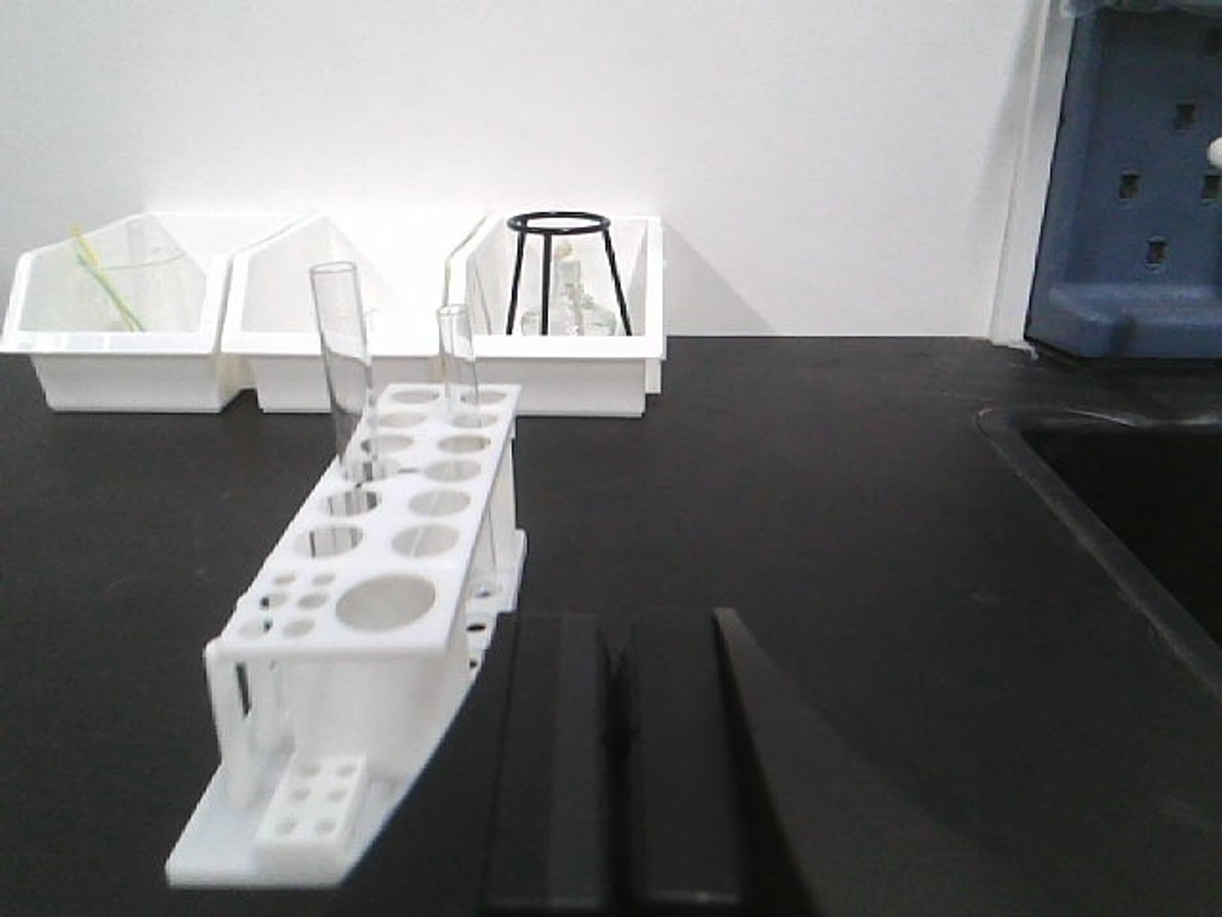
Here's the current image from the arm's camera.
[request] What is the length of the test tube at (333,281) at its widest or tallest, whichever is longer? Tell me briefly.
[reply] Roughly 8.6 cm.
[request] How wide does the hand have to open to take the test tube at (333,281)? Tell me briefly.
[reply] Somewhere near 1.7 cm.
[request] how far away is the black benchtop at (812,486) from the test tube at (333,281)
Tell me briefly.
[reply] Around 34.5 cm, point to point.
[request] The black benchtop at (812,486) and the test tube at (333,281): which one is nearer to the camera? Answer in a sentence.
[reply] The test tube sits closer.
